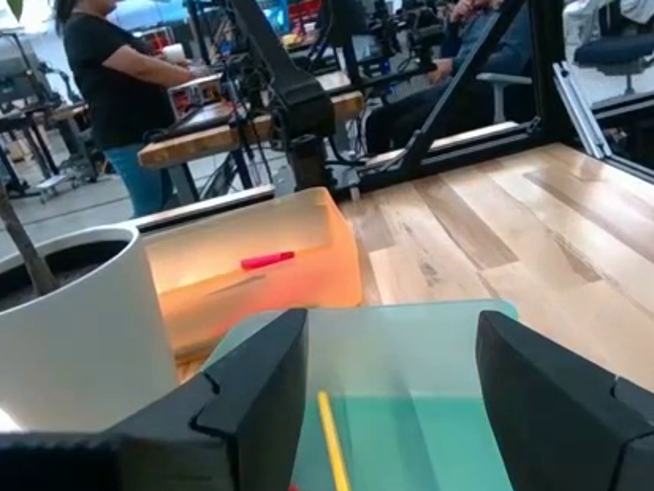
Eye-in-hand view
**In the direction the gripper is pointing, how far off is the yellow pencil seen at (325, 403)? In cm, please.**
That'd be 19.1 cm.

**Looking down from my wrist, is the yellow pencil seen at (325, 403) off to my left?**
yes

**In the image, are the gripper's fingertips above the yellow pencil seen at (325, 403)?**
Yes.

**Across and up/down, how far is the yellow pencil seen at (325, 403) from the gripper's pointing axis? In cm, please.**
The gripper should go 3.1 cm left and 16.1 cm down.

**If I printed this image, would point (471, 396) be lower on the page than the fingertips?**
Yes.

